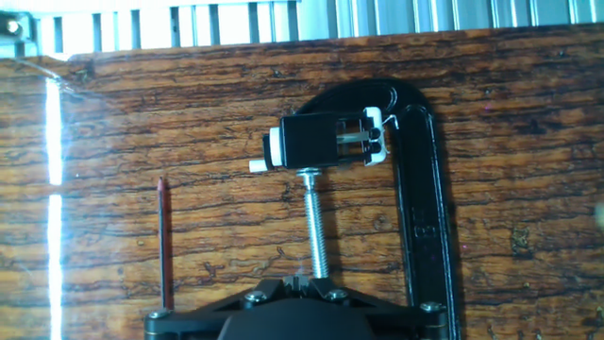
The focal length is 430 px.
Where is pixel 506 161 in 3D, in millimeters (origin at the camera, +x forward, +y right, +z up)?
(419, 197, 5)

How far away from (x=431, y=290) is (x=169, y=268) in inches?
9.88

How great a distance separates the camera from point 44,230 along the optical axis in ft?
1.373

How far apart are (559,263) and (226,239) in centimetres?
32.2

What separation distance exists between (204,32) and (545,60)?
34.1 cm

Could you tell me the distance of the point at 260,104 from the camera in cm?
42.5

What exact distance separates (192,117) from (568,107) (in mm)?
371

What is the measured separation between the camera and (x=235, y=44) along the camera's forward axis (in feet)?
1.407

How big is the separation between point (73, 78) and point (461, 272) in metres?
0.428

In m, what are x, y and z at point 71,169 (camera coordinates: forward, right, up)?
(0.422, -0.230, -0.003)

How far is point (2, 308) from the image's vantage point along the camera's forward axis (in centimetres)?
41.4

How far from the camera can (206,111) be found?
1.393 ft

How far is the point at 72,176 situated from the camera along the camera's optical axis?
42.2 centimetres

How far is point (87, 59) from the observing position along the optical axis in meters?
0.430

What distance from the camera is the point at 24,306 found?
41.4cm

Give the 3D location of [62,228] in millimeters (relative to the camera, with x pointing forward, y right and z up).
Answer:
(418, -236, -61)

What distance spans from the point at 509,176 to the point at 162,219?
34.0 cm

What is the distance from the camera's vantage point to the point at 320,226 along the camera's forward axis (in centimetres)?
39.9
